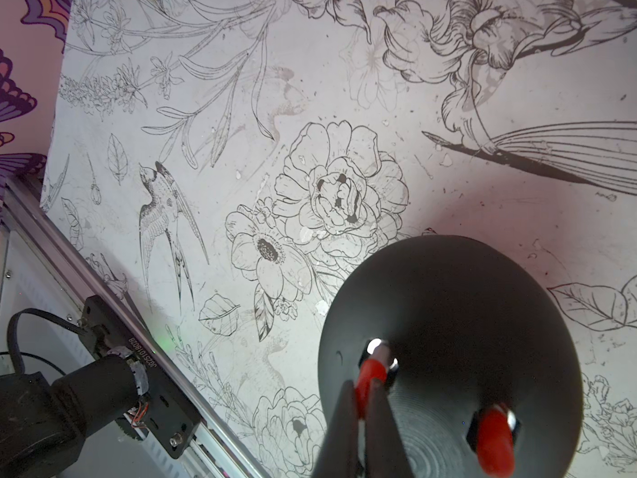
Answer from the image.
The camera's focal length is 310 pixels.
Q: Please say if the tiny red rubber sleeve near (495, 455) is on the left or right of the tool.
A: Right.
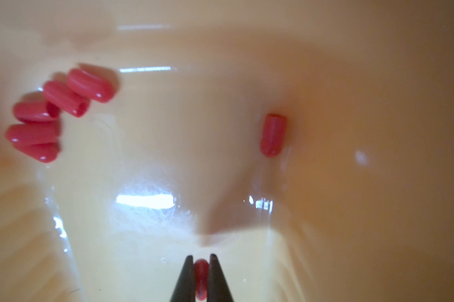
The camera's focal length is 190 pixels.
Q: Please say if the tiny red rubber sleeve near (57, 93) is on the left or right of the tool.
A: Left.
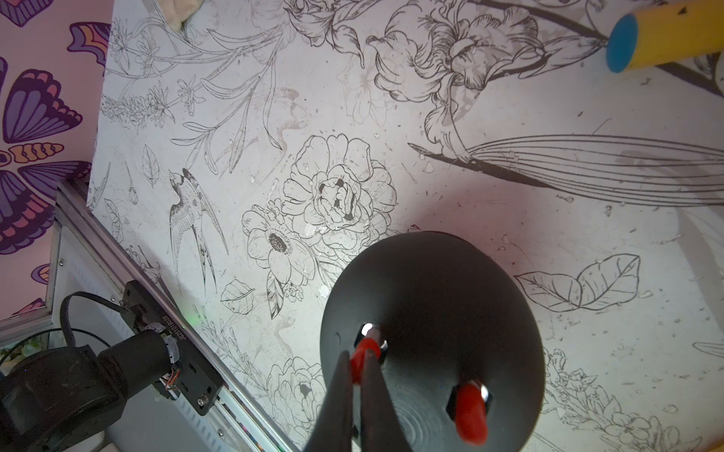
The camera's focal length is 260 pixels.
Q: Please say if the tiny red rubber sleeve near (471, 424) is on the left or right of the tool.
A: Right.
